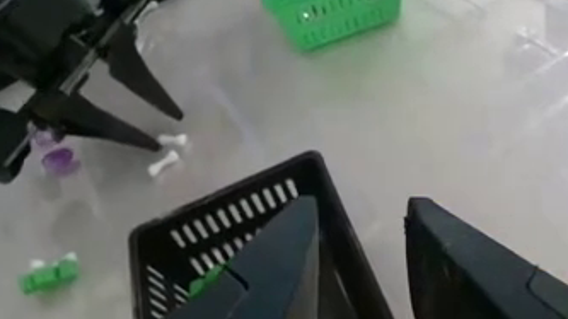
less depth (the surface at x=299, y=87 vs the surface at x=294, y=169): The surface at x=294, y=169.
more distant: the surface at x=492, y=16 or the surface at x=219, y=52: The surface at x=219, y=52.
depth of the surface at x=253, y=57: 0.473 meters.
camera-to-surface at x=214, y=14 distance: 0.544 meters.
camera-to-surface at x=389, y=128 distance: 0.368 meters.
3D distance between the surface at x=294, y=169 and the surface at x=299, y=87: 0.141 meters.
